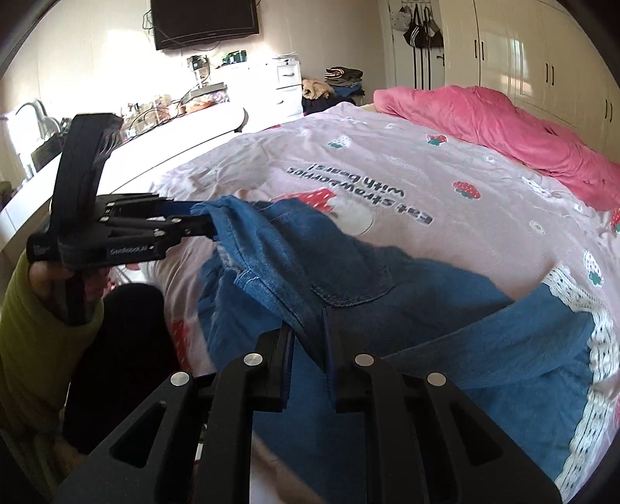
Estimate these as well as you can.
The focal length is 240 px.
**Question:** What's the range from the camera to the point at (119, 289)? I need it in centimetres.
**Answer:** Approx. 23.1 centimetres.

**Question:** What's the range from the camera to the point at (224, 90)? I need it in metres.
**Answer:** Approx. 1.104 metres.

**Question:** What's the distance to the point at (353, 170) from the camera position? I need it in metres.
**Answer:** Approx. 0.403 metres.

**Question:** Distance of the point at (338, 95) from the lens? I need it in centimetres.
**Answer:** Approx. 184.8 centimetres.

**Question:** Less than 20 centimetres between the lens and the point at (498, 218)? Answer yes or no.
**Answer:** No.

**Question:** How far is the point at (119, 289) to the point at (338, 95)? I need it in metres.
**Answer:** Approx. 2.290 metres.

